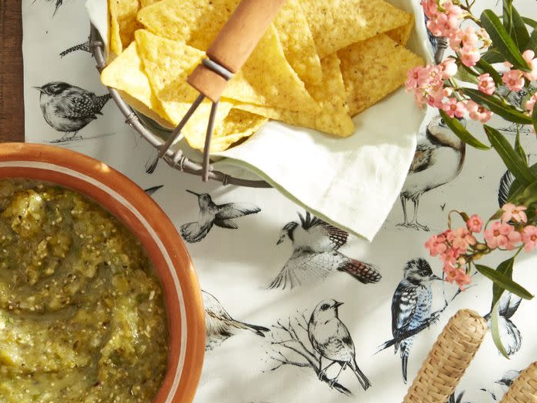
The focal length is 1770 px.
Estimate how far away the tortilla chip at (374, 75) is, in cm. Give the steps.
Endpoints: (346, 100), (419, 59)
Real size ≈ 4.5 cm
Apparent size = sqrt((419 - 346)^2 + (100 - 59)^2) = 84 px
Distance = focal length * real size / apparent size = 1770 * 4.5 / 84 = 94.8 cm
